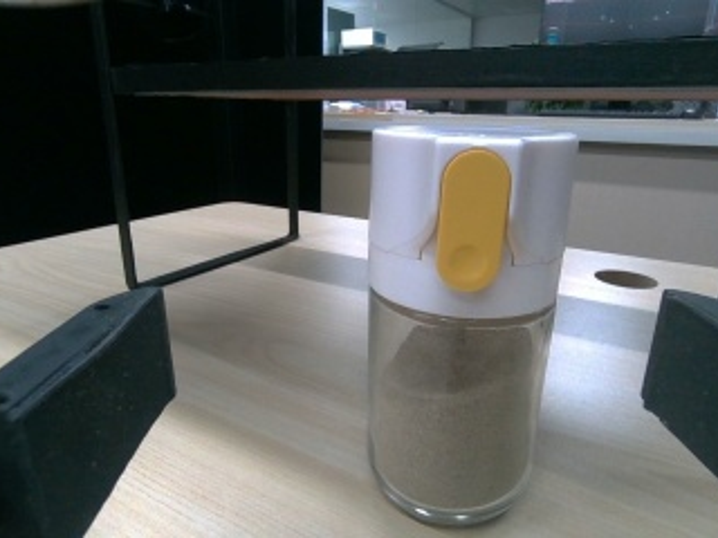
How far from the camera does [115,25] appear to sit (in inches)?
55.47

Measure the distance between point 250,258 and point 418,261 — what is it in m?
0.400

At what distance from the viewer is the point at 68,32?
4.215ft

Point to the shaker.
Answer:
[470, 326]

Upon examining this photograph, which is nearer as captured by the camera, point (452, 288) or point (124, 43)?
point (452, 288)

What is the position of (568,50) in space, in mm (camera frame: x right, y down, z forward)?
(98, -103, 227)

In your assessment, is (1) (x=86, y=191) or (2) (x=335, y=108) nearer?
(1) (x=86, y=191)

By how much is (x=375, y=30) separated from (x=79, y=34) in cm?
135.4

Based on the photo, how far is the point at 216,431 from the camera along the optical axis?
253mm

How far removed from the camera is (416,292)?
0.559 feet

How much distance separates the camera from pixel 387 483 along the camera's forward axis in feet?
0.697

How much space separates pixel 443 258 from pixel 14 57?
1.433 m

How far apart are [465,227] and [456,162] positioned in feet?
0.066

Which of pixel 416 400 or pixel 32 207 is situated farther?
pixel 32 207

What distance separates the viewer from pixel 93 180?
1.377m

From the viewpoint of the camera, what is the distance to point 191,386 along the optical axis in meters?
0.292

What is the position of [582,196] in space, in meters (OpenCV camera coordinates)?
(0.768, -0.251, 1.671)

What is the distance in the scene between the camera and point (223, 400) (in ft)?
0.916
